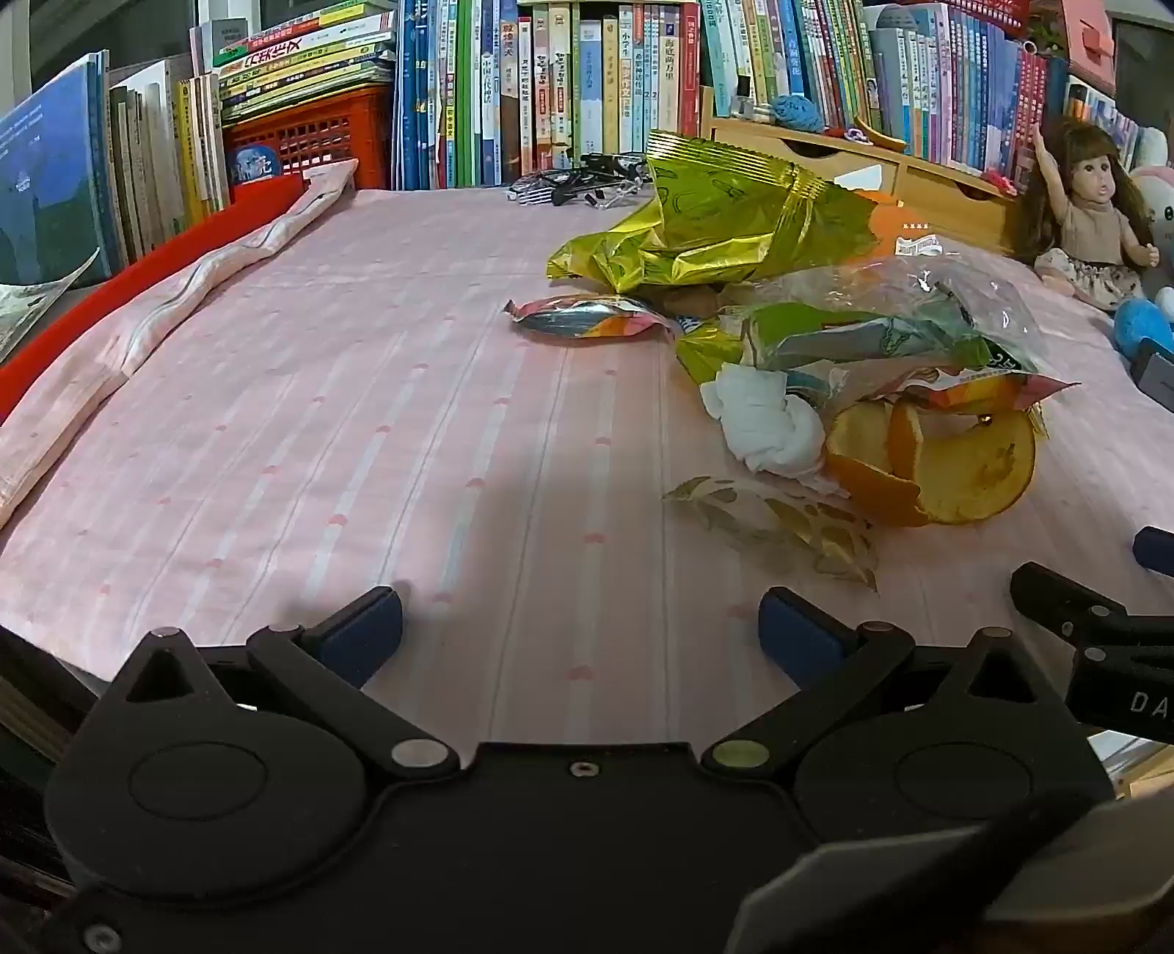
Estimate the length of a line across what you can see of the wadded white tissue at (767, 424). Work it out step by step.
Actual size ≈ 6.0 cm
Edges: (721, 366), (821, 492)
Size in pixels = √((821 - 721)² + (492 - 366)²) = 161 px
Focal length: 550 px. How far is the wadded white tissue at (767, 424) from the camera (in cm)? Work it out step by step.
Distance = focal length · actual size / size in pixels = 550 · 6.0 / 161 = 20.5 cm
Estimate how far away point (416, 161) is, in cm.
55.5
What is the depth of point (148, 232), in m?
0.385
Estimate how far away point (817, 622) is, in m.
0.112
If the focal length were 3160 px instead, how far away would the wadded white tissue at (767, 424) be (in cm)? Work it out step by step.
Distance = focal length · actual size / size in pixels = 3160 · 6.0 / 161 = 117.8 cm
